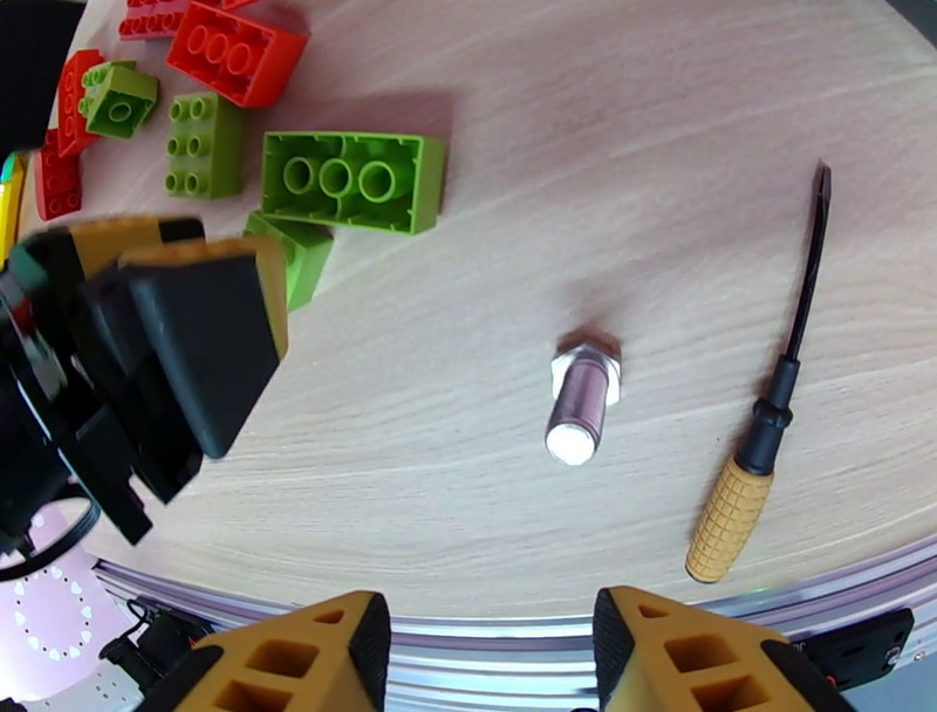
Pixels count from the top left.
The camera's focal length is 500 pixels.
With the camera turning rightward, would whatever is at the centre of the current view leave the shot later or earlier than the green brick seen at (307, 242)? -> later
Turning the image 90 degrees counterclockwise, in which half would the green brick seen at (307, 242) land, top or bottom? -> bottom
